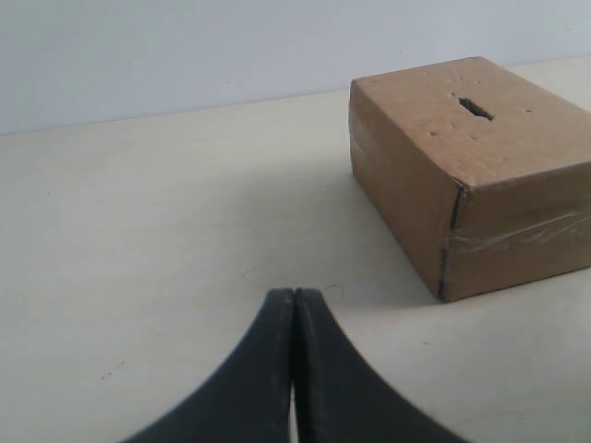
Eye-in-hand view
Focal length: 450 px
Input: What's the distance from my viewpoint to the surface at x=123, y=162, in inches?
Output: 21.8
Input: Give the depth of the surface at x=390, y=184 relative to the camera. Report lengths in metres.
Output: 0.378
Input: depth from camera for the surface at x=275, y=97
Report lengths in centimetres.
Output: 67.4
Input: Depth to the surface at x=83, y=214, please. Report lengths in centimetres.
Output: 47.0
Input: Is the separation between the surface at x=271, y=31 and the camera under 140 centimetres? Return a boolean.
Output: True
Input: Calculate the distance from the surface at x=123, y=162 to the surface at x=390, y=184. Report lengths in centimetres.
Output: 33.8
